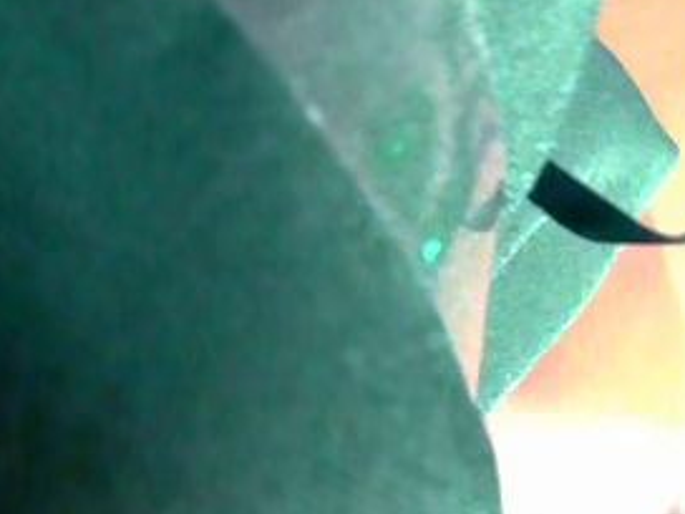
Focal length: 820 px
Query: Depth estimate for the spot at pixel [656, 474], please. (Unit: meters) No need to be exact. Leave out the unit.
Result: 0.80
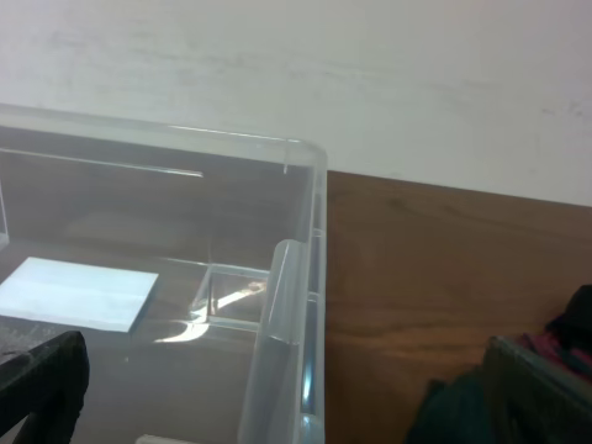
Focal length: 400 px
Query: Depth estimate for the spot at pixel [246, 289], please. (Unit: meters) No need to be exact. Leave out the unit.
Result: 0.36
